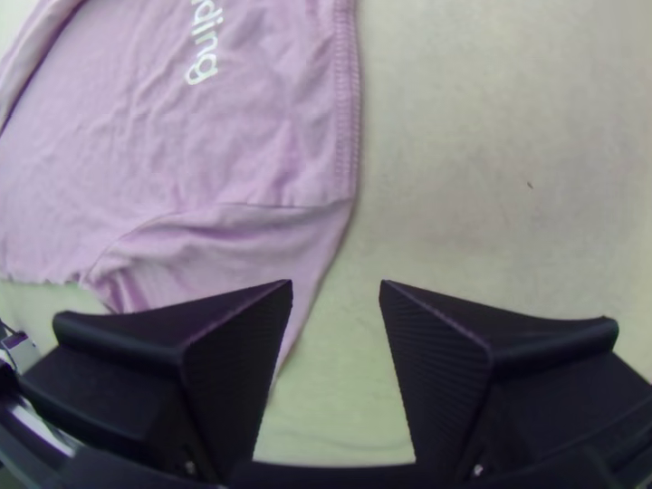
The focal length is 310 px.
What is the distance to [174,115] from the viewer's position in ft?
0.445

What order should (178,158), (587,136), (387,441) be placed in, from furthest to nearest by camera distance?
(387,441) → (178,158) → (587,136)

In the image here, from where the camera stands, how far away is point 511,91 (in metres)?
0.099

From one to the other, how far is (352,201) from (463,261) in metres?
0.055

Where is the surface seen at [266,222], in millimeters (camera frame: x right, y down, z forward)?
(-27, -10, 141)

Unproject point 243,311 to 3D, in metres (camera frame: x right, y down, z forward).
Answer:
(-0.019, 0.015, 0.068)

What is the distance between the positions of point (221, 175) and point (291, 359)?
105 millimetres

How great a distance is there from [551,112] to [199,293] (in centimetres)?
19.8

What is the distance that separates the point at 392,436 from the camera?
0.565 feet

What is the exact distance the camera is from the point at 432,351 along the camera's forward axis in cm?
6.8

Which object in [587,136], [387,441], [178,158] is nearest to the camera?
[587,136]

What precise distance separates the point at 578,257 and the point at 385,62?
0.127 metres

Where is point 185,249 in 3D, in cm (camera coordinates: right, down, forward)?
(-7.7, 0.4, 15.9)

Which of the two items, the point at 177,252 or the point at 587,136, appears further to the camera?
the point at 177,252

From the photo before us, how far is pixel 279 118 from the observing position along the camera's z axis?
125mm

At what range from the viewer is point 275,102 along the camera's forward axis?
12.3 cm

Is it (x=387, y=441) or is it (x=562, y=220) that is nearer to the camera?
(x=562, y=220)

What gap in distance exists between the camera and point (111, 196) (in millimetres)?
163

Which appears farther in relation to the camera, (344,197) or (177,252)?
(177,252)

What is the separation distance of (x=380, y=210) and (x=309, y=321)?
0.067 m

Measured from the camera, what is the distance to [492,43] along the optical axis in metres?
0.094

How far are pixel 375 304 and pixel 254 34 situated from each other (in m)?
0.137

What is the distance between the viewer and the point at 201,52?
122 millimetres
